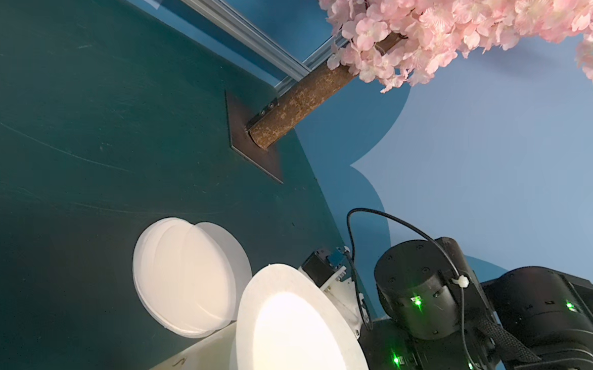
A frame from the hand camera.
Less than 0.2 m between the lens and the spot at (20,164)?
Nope.
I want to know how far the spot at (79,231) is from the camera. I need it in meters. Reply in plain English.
The camera sees the spot at (79,231) at a depth of 0.268 m.
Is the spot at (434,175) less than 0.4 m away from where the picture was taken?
Nope.
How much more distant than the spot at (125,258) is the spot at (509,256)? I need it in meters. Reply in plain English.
In this image, the spot at (509,256) is behind the spot at (125,258) by roughly 0.397 m.
